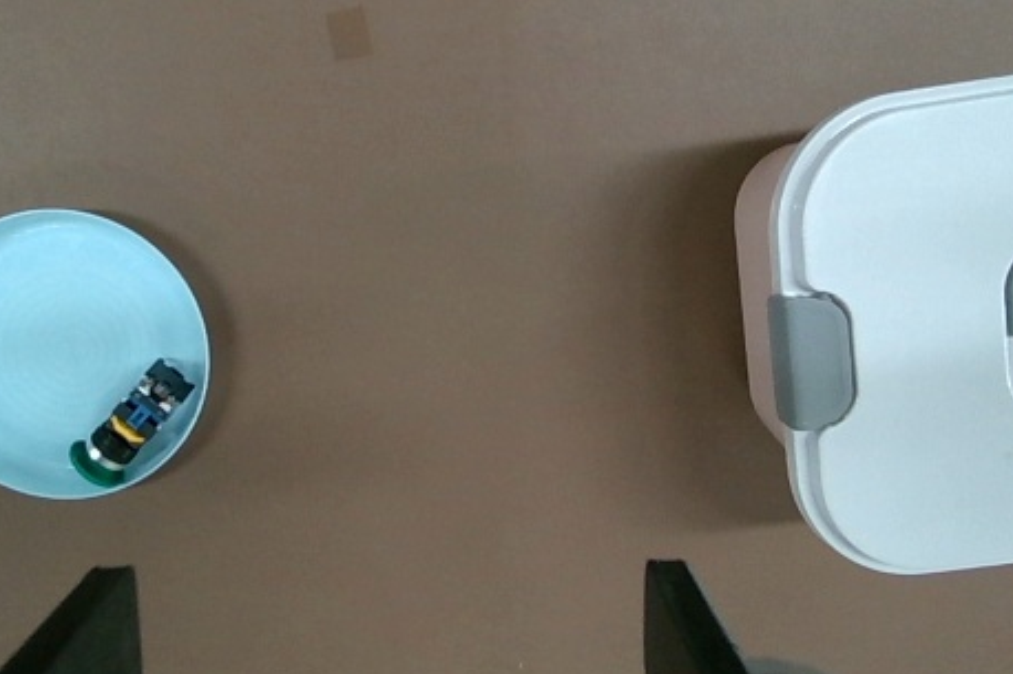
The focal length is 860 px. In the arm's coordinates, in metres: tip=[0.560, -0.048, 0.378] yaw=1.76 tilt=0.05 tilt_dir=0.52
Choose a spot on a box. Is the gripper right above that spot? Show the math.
Box: at (974, 356)
Going straight down, the gripper lands at: (426, 273)
Gap right in the picture ≈ 0.260 m
Gap up in the picture ≈ -0.023 m
Picture right, in the arm's axes = (cos(yaw), sin(yaw)) = (cos(1.76), sin(1.76)) = (-0.188, 0.982)
Picture up, in the arm's axes = (-sin(yaw), cos(yaw)) = (-0.982, -0.188)
Move = gap right · picture right + gap up · picture up = 0.260 · (-0.188, 0.982) + (-0.023) · (-0.982, -0.188) = (-0.026, 0.260) m
Goal = tip + move = (0.560, -0.048) + (-0.026, 0.260) = (0.534, 0.212) m
Distance to move = √((-0.026)² + 0.260²) = 0.261 m
Lined up (within 0.02 m)? 0.261 ≥ 0.02, so no
